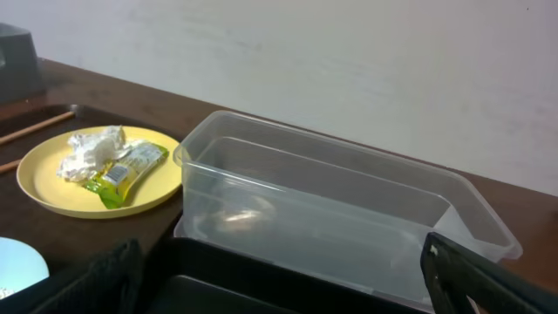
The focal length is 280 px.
Best lateral move for the gripper to line up with the yellow plate at (x=61, y=195): left.
the yellow plate at (x=61, y=195) is the destination; in depth from the camera, the light-blue bowl at (x=23, y=269) goes farther
For it to be horizontally centred in the picture, the light-blue bowl at (x=23, y=269) would have to travel to the right.
best vertical move in the frame to get away from the light-blue bowl at (x=23, y=269): up
For the light-blue bowl at (x=23, y=269) versus the yellow plate at (x=61, y=195) in the camera frame, the vertical direction is down.
